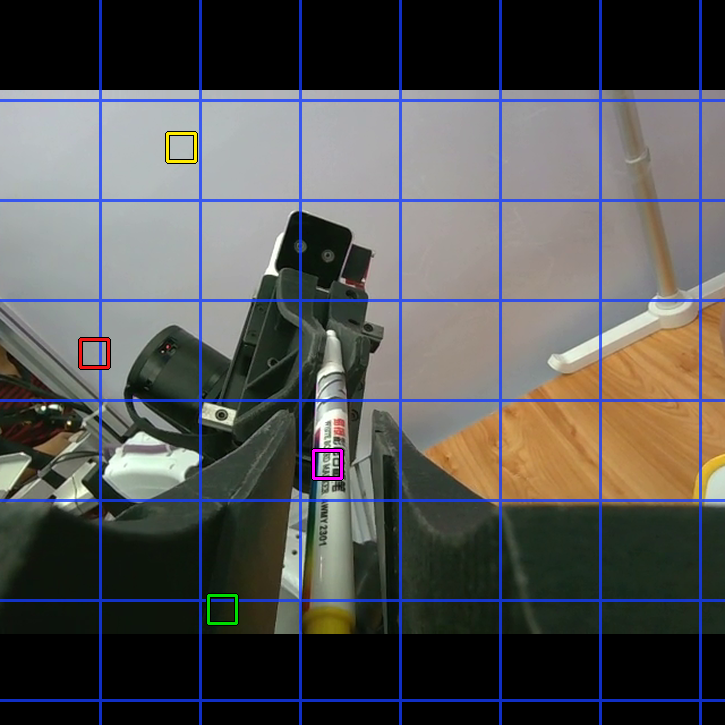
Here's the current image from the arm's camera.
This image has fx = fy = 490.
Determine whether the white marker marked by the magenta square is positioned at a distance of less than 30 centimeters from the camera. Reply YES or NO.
YES
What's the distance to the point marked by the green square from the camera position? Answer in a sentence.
In camera coordinates, the point marked by the green square has a depth of 6.4 centimeters.
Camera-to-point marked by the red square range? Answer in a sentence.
The camera is separated from the point marked by the red square by 67.3 centimeters.
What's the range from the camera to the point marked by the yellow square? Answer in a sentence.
The point marked by the yellow square lies at roughly 57.4 centimeters from the camera.
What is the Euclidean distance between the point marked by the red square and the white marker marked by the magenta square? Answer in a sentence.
From the point marked by the red square to the white marker marked by the magenta square it is 66.2 centimeters.
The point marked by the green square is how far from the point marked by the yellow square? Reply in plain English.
Straight-line distance, the point marked by the yellow square to the point marked by the green square: 61.9 centimeters.
